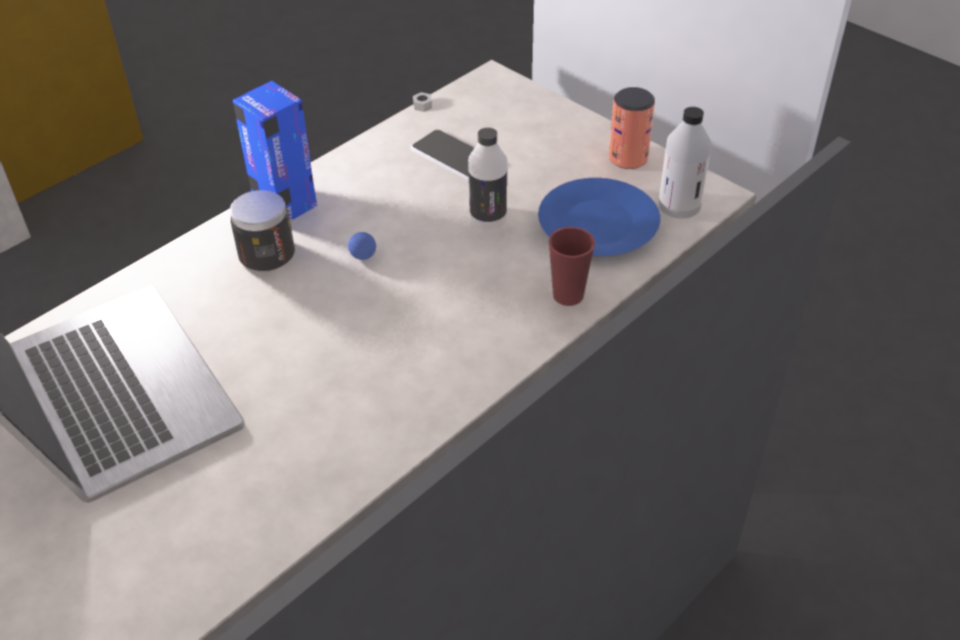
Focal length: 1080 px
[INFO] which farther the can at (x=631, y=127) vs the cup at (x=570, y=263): the can
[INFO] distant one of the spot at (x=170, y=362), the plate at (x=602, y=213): the plate at (x=602, y=213)
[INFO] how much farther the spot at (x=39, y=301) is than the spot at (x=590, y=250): 144 cm
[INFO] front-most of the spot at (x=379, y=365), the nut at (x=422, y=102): the spot at (x=379, y=365)
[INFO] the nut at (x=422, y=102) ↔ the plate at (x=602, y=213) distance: 42 cm
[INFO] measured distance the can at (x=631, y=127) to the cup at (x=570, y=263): 35 cm
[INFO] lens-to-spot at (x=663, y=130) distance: 201 cm
